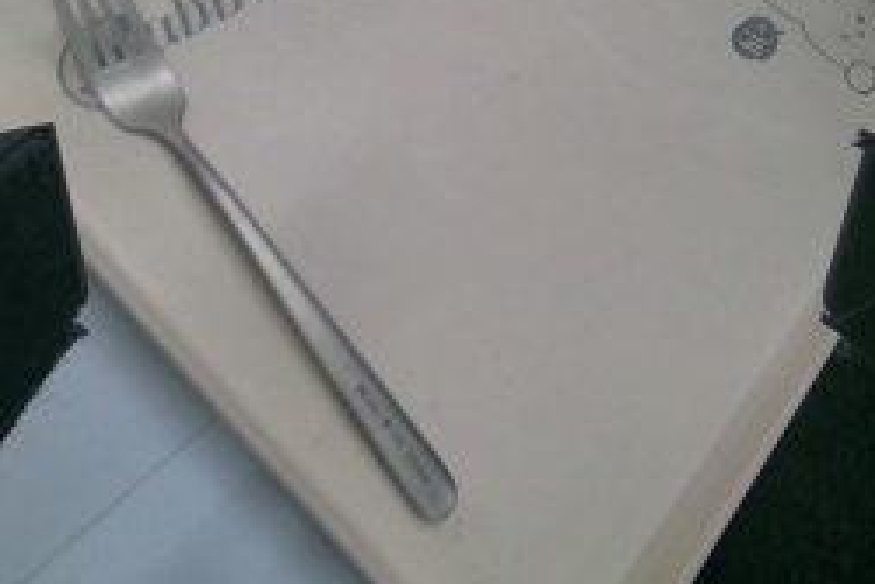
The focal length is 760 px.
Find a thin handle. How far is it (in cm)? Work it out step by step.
Position in the image: (411, 459)
Endpoints: (209, 162), (446, 512)
Size in pixels = √((446 − 209)² + (512 − 162)²) = 423 px
Physical size ≈ 11.6 cm
Distance from the camera = focal length × physical size ÷ size in pixels = 760 × 11.6 ÷ 423 = 20.8 cm
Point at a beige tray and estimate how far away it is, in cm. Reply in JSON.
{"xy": [547, 47], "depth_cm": 28.0}
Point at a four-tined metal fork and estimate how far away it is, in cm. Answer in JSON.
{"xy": [110, 43], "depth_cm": 23.1}
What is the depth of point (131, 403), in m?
0.185
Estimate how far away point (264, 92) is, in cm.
23.8
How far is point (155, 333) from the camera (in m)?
0.187
